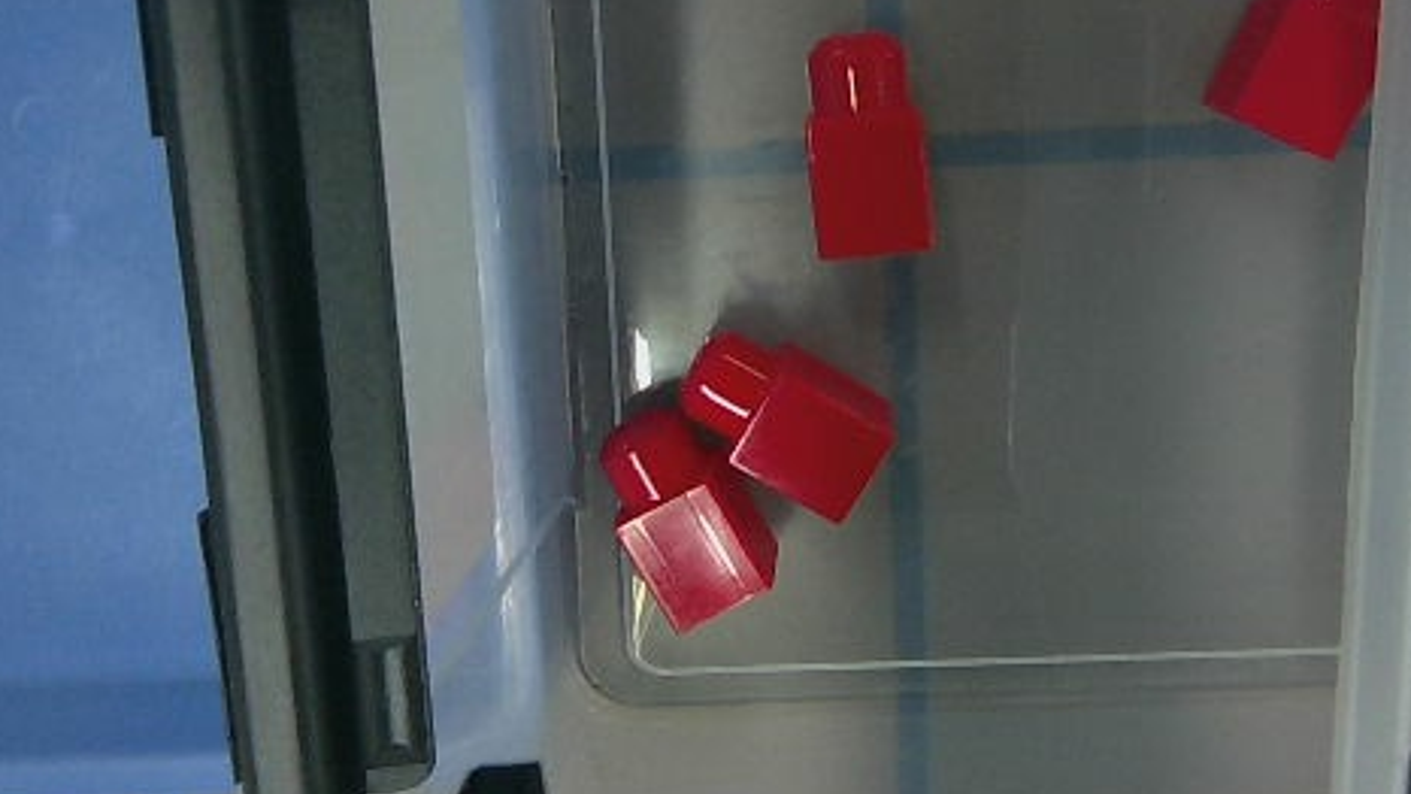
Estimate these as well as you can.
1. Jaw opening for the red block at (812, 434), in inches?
1.5
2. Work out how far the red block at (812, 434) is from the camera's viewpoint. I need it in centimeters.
38.3
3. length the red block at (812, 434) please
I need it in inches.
2.3
